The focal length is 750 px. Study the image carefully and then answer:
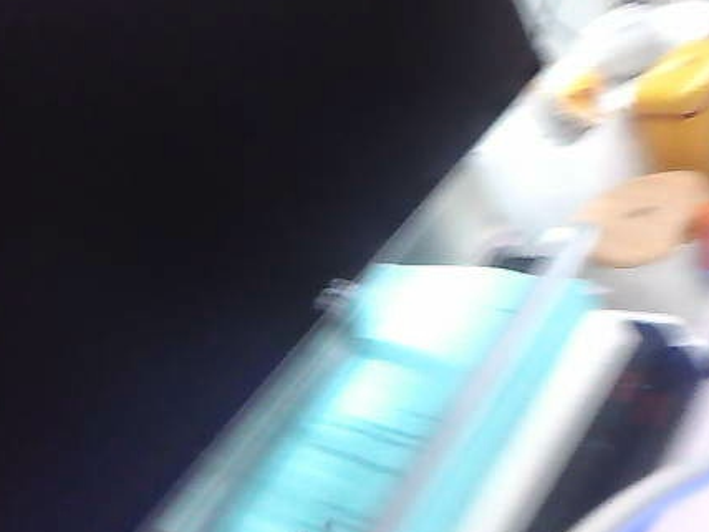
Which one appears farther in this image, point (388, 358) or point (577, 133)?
point (577, 133)

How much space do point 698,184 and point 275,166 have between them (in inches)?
12.12

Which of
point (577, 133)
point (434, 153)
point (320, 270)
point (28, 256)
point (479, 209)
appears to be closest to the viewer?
point (28, 256)

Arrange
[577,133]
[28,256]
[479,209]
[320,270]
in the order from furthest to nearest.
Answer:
[479,209] → [577,133] → [320,270] → [28,256]

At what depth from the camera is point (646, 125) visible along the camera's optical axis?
56.2cm

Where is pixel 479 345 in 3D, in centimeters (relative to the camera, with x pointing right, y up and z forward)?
(7.8, -4.9, 46.4)

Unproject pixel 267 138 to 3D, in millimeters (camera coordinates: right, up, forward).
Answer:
(-44, 64, 380)

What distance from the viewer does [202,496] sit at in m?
0.488

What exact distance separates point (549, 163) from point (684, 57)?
0.127 meters

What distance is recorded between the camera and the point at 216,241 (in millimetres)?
363

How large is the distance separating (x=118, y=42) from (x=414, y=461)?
10.16 inches

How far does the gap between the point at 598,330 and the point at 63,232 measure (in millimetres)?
315

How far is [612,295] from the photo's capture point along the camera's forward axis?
0.526 meters

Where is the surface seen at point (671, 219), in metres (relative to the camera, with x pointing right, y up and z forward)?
(0.214, 0.031, 0.498)

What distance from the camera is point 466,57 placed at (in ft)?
1.569

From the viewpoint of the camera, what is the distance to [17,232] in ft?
1.003

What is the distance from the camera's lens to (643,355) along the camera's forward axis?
1.516ft

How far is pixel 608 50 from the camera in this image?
0.600 meters

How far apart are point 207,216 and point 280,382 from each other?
9.5 centimetres

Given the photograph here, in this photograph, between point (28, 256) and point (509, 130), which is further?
point (509, 130)

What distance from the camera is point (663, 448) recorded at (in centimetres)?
44.3

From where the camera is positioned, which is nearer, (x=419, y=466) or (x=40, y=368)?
(x=40, y=368)

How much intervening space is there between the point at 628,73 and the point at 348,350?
321mm
